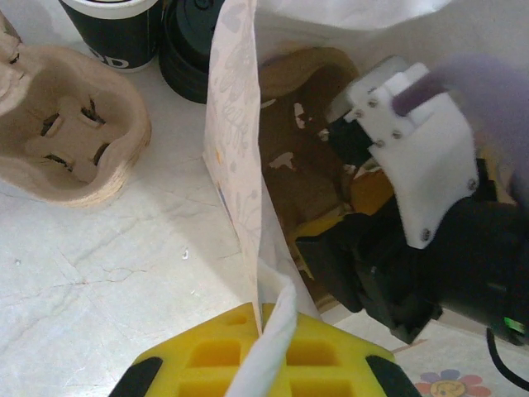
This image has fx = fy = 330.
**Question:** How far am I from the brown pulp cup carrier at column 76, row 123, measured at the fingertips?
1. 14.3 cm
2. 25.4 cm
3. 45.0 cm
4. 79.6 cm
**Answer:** 2

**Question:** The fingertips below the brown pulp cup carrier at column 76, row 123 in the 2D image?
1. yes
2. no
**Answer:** 1

